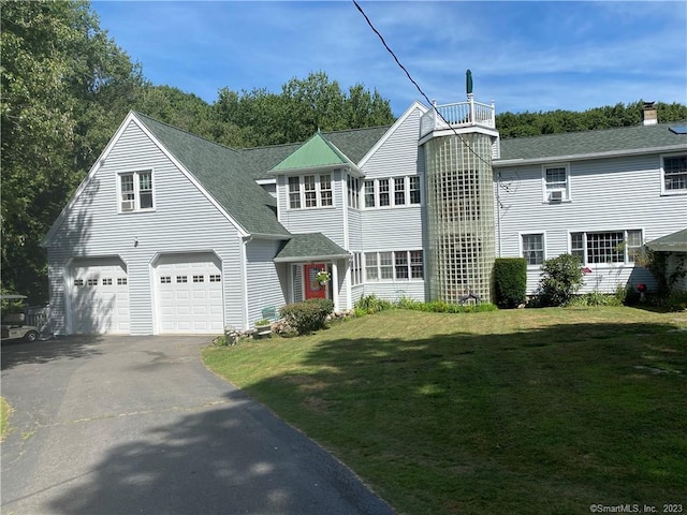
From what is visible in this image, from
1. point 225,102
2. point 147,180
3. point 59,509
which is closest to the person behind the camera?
point 59,509

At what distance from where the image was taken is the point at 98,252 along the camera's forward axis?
1927 centimetres

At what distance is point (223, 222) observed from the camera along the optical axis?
17703 mm

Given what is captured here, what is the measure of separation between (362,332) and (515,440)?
10.2m

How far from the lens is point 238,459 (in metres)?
6.06

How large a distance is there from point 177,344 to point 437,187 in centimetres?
1196

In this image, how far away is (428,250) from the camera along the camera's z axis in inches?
853

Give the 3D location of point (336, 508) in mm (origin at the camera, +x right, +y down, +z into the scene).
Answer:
(-66, 2382, 4707)

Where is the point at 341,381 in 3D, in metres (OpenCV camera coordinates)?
(-0.03, 2.41, 9.62)

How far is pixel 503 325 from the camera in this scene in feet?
51.5

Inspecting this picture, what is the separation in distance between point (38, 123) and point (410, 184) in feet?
47.2

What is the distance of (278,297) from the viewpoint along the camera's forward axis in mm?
20203

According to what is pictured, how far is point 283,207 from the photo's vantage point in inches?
859

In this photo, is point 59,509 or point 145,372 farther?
point 145,372

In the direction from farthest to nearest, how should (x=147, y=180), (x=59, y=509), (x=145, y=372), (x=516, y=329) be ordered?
(x=147, y=180)
(x=516, y=329)
(x=145, y=372)
(x=59, y=509)

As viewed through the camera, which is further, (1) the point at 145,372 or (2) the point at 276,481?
(1) the point at 145,372

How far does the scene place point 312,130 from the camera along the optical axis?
41875mm

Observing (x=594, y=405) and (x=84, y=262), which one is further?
(x=84, y=262)

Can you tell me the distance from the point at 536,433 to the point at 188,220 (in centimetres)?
1486

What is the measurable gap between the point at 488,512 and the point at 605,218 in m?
18.8

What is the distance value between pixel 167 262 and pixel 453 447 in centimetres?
1522

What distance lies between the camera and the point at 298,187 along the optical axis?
21703 mm

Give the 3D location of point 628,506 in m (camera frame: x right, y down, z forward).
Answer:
(2.47, 2.16, 4.29)
